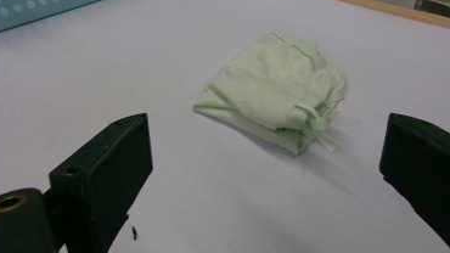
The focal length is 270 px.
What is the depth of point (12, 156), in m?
0.189
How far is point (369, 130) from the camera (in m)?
0.204
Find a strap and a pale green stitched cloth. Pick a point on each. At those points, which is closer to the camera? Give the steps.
Strap: at (316, 125), depth ≈ 17.3 cm
Pale green stitched cloth: at (275, 91), depth ≈ 19.7 cm
Comparison: 17.3 < 19.7
Answer: strap
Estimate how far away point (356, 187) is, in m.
0.168
